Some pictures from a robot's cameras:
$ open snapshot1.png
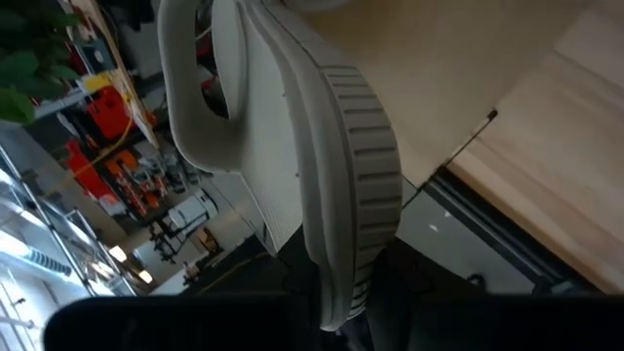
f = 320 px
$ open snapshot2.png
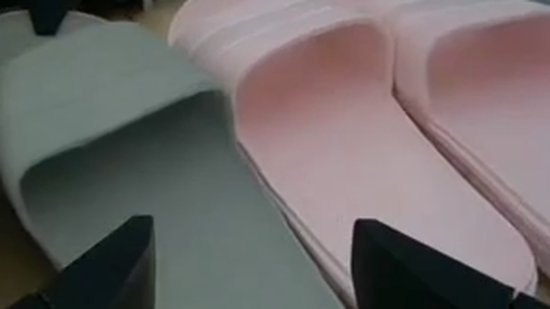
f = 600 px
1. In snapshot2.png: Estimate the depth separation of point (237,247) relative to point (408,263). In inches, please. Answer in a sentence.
Taking point (408,263) as the reference, point (237,247) is farther away by 7.5 inches.
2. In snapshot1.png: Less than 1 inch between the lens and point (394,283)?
no
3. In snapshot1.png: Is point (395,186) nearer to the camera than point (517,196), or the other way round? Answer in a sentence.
Looking at point (517,196) and point (395,186), the camera sits closer to point (395,186).
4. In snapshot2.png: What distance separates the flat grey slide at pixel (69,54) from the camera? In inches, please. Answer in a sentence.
The flat grey slide at pixel (69,54) appears at a camera distance of 11.9 inches.
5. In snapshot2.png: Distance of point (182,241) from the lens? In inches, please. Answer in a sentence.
The depth of point (182,241) is 10.8 inches.
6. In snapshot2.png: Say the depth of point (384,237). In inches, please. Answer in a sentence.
The distance between the camera and point (384,237) comes out to 3.9 inches.
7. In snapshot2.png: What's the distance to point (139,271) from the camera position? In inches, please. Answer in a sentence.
The scene depth at point (139,271) is 3.4 inches.
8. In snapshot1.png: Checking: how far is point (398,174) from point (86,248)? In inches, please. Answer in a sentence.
The real-world distance between point (398,174) and point (86,248) is approximately 223.5 inches.
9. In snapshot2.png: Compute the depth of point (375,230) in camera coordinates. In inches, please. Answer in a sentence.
Seen from the camera, point (375,230) lies at a depth of 4.1 inches.
